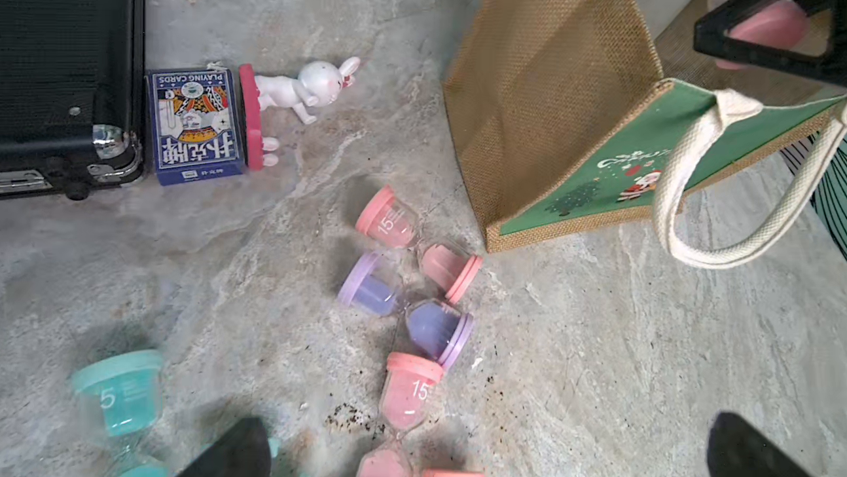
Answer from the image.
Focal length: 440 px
[INFO] the green-fronted tan canvas bag at (555,50) sideways correction (cm; count right as positive): 4.6
[INFO] end effector approach distance the green-fronted tan canvas bag at (555,50) (cm): 23.7
